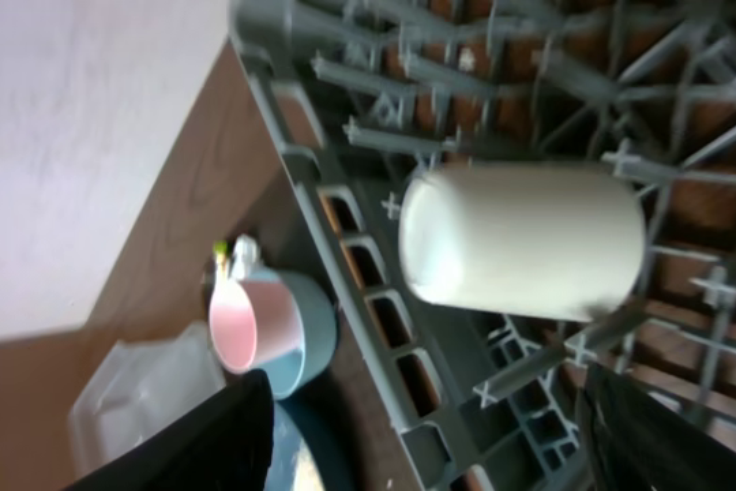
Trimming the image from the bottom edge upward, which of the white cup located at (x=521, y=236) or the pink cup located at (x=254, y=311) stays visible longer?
the white cup
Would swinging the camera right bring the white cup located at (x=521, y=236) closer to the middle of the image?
yes
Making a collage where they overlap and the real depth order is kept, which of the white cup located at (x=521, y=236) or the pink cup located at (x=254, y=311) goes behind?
the pink cup
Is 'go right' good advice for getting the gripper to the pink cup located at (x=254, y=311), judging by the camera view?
no
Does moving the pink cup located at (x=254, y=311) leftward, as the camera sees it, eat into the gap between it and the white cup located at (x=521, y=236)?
no
